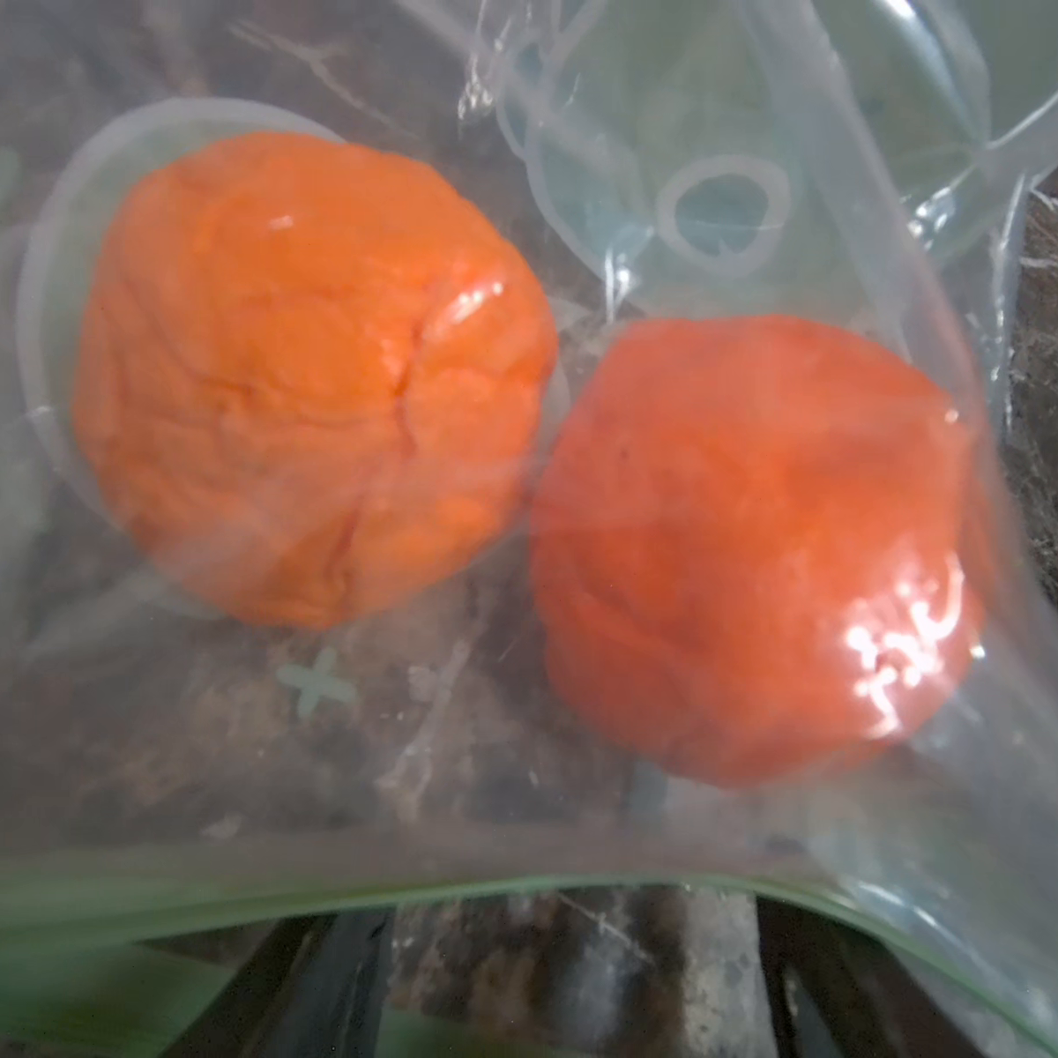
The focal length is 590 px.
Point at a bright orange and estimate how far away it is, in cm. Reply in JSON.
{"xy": [321, 343], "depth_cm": 7.2}
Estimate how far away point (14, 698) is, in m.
0.097
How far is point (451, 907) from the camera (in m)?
0.077
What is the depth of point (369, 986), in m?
0.077
